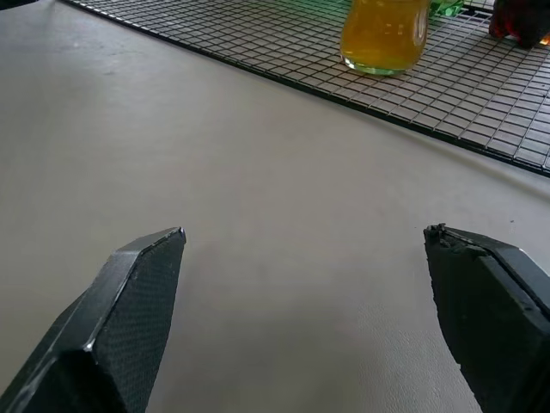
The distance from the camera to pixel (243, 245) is 12 centimeters.
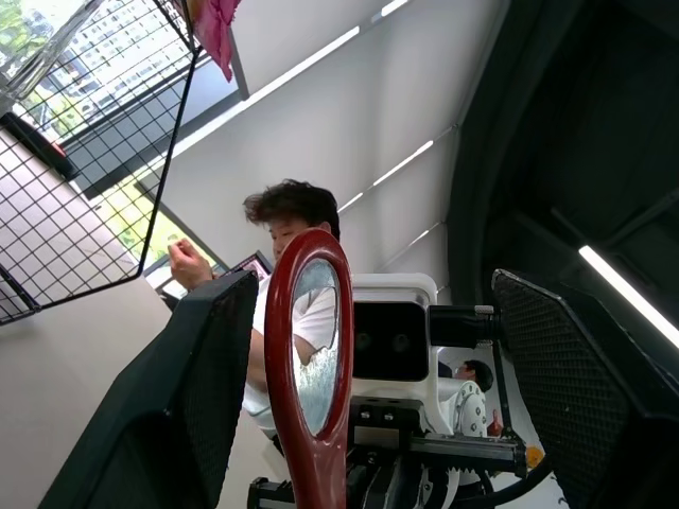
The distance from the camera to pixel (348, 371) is 12 centimeters.
